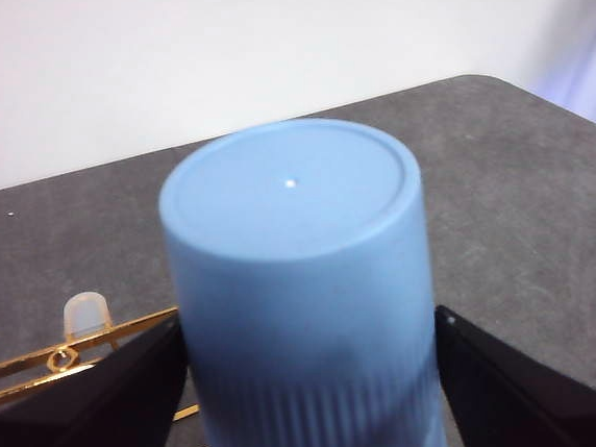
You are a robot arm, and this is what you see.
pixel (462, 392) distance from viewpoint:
10.9 cm
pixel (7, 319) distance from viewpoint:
42.2 cm
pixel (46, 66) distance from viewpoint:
51.6 cm
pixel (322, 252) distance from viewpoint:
8.3 cm
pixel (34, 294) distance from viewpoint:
44.5 cm
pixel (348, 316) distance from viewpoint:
8.8 cm
